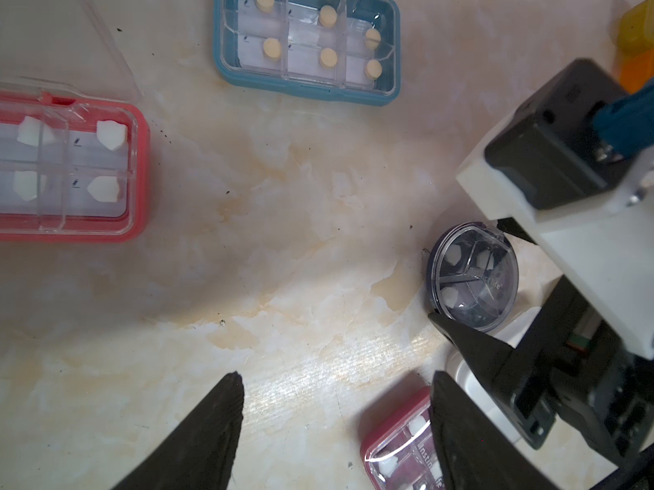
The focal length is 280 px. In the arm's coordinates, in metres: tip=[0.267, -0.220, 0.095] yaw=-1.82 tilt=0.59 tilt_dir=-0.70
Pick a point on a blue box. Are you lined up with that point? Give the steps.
Blue box: pixel (307, 46)
Spot straight below the gripper: (294, 330)
Offset right in the image ≈ 0.006 m
Offset up in the image ≈ 0.172 m
Image right, in the arm's axes = (cos(yaw), sin(yaw)) = (cos(-1.82), sin(-1.82)) = (-0.247, -0.969)
Image up, in the arm's axes = (-sin(yaw), cos(yaw)) = (0.969, -0.247)
Move = offset right · image right + offset up · image up = 0.006 · (-0.247, -0.969) + 0.172 · (0.969, -0.247) = (0.165, -0.048) m
Target = tip + move = (0.267, -0.220) + (0.165, -0.048) = (0.432, -0.268) m
Distance to move = √(0.165² + (-0.048)²) = 0.172 m
Lined up (within 0.02 m)? 0.172 ≥ 0.02, so no
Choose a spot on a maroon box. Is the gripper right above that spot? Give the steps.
Maroon box: pixel (397, 441)
Spot straight below the gripper: (294, 330)
Offset right in the image ≈ 0.064 m
Offset up in the image ≈ -0.067 m
Image right, in the arm's axes = (cos(yaw), sin(yaw)) = (cos(-1.82), sin(-1.82)) = (-0.247, -0.969)
Image up, in the arm's axes = (-sin(yaw), cos(yaw)) = (0.969, -0.247)
Move = offset right · image right + offset up · image up = 0.064 · (-0.247, -0.969) + (-0.067) · (0.969, -0.247) = (-0.081, -0.045) m
Target = tip + move = (0.267, -0.220) + (-0.081, -0.045) = (0.186, -0.265) m
Distance to move = √((-0.081)² + (-0.045)²) = 0.093 m
Lined up (within 0.02 m)? 0.093 ≥ 0.02, so no
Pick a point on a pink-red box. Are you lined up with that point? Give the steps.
Pink-red box: pixel (136, 169)
Spot straight below the gripper: (294, 330)
Offset right in the image ≈ -0.084 m
Offset up in the image ≈ 0.086 m
Image right, in the arm's axes = (cos(yaw), sin(yaw)) = (cos(-1.82), sin(-1.82)) = (-0.247, -0.969)
Image up, in the arm's axes = (-sin(yaw), cos(yaw)) = (0.969, -0.247)
Move = offset right · image right + offset up · image up = -0.084 · (-0.247, -0.969) + 0.086 · (0.969, -0.247) = (0.104, 0.060) m
Target = tip + move = (0.267, -0.220) + (0.104, 0.060) = (0.371, -0.160) m
Distance to move = √(0.104² + 0.060²) = 0.120 m
Lined up (within 0.02 m)? 0.120 ≥ 0.02, so no
